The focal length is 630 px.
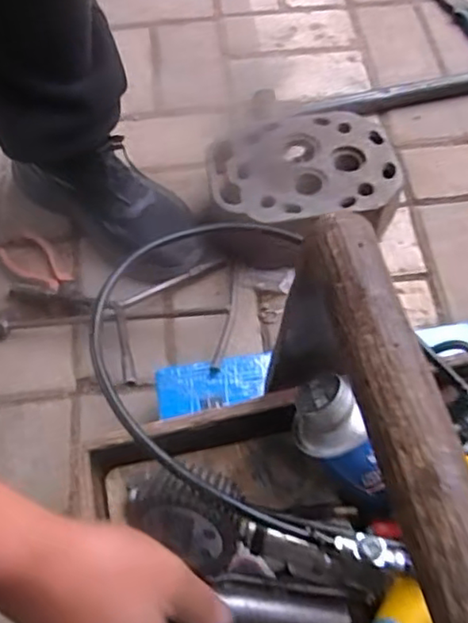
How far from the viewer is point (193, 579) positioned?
307 mm

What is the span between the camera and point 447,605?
0.723ft

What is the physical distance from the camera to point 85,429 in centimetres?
62.2

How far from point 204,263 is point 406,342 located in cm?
43.8

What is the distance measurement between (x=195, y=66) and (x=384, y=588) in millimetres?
732

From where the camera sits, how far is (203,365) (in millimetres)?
580

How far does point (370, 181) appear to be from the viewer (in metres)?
0.674

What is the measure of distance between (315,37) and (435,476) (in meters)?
0.830

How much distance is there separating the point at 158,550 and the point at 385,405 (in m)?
0.132

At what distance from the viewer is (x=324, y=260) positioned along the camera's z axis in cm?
30.5

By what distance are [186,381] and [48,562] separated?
12.65 inches

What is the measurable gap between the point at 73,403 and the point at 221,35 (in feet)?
1.924

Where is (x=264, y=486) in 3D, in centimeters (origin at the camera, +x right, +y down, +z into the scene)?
(2.4, 13.4, 46.7)

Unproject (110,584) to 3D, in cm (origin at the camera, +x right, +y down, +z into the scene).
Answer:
(-5.4, 12.1, 27.1)

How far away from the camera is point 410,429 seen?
252 millimetres

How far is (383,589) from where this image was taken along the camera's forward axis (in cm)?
39.1

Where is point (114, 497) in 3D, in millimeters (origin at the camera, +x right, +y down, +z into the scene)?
(-87, 138, 458)

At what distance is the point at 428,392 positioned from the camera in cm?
26.0
